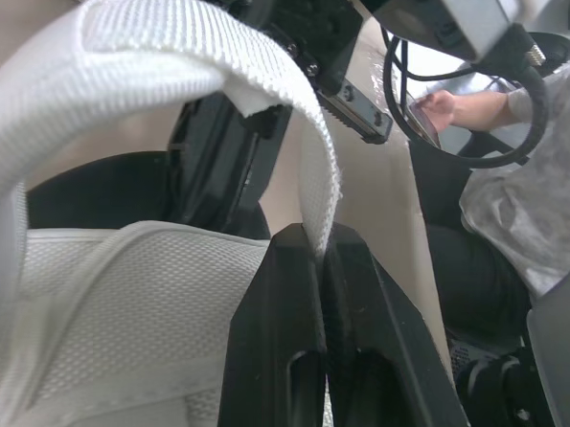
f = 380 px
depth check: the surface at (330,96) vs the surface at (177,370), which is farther the surface at (330,96)
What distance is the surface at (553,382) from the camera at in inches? about 8.7 in
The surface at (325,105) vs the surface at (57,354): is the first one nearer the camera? nope
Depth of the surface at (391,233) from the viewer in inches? about 9.6 in
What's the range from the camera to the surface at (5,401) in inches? about 2.7 in
